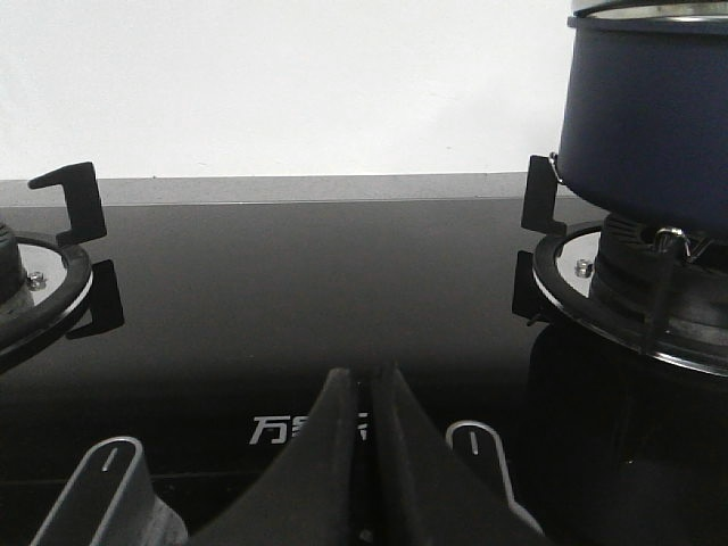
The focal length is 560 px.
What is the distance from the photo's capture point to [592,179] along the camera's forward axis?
10.85 inches

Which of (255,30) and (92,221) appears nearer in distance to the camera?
(92,221)

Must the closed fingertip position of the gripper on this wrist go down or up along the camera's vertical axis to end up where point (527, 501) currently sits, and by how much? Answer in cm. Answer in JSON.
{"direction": "down", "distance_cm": 5.4}

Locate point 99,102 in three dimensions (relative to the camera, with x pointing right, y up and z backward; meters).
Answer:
(-0.244, 0.136, -0.520)

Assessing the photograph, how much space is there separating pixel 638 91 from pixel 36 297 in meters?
0.322

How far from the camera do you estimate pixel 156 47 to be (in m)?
0.502

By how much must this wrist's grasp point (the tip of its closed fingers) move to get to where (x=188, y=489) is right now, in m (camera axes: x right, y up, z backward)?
(-0.063, -0.053, -0.086)

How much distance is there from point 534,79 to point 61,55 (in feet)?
1.405

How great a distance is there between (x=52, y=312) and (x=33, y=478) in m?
0.118

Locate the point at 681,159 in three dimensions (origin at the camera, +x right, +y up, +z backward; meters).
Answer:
(0.131, 0.037, -0.234)

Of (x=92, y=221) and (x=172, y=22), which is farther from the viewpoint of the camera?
(x=172, y=22)

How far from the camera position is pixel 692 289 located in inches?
10.35

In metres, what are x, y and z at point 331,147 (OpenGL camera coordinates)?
(-0.032, 0.101, -0.549)

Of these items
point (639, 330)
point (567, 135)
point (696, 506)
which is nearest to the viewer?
point (696, 506)

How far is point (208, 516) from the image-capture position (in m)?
0.192

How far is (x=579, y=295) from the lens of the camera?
0.996 feet

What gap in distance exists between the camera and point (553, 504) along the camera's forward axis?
195 millimetres

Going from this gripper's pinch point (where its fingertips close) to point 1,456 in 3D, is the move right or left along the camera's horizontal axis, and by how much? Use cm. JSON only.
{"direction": "left", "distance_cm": 14.0}

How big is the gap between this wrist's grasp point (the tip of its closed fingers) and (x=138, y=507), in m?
0.076

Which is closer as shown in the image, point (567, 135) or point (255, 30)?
point (567, 135)

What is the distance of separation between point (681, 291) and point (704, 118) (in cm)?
8.4

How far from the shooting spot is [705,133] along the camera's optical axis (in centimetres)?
22.4

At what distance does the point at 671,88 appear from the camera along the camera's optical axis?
0.229m

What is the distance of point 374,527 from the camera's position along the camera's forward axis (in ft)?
0.318

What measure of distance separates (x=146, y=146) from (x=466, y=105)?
12.18 inches

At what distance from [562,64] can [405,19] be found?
0.503 ft

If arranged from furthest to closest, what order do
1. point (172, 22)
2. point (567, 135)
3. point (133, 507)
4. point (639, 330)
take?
point (172, 22) → point (567, 135) → point (639, 330) → point (133, 507)
